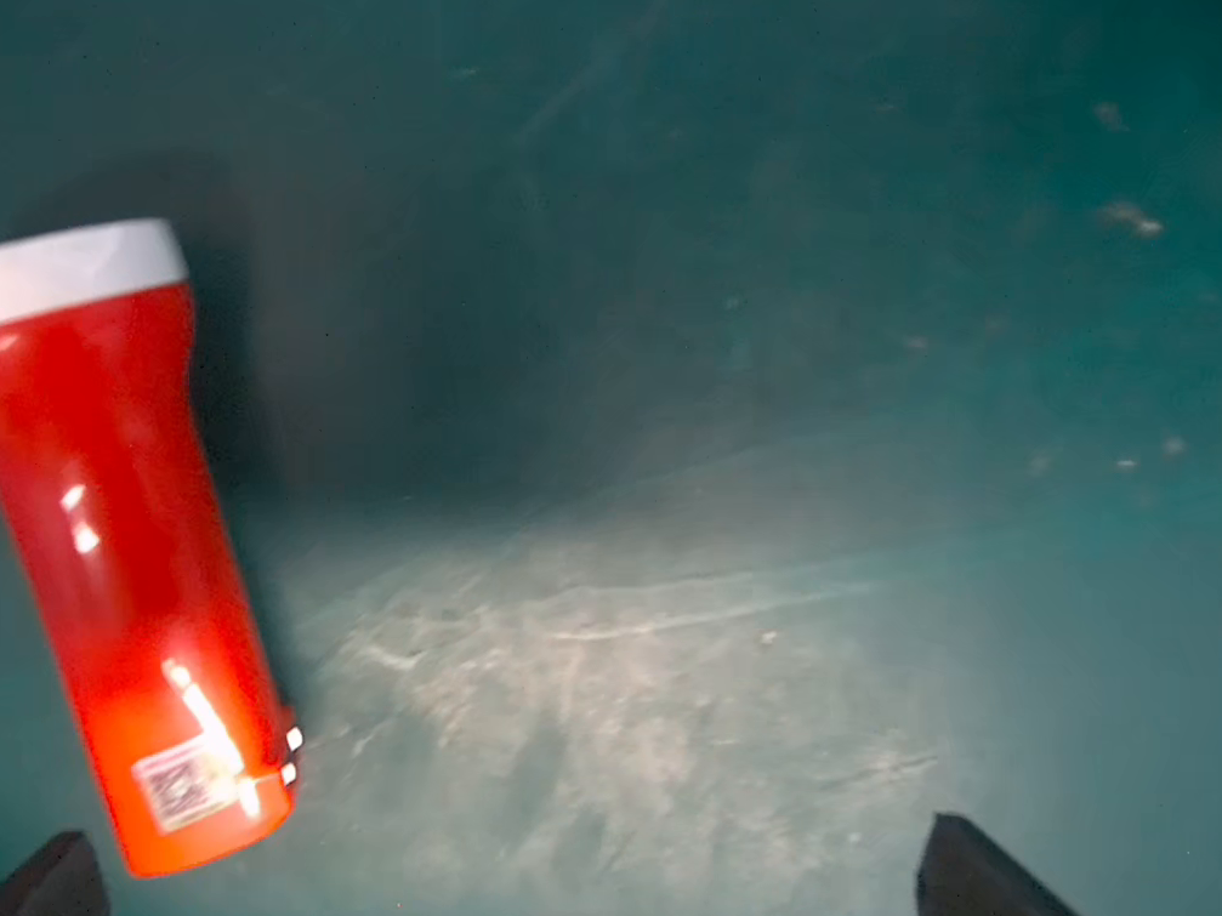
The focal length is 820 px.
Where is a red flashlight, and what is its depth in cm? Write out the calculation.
Position in the image: (46, 330)
Edge pixels: (25, 241), (179, 870)
Apparent span = sqrt((179 - 25)^2 + (870 - 241)^2) = 648 px
Actual span: about 11.3 cm
Depth = focal length * actual span / apparent span = 820 * 11.3 / 648 = 14.3 cm
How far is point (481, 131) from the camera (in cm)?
18.0
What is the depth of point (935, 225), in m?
0.187
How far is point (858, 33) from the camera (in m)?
0.182
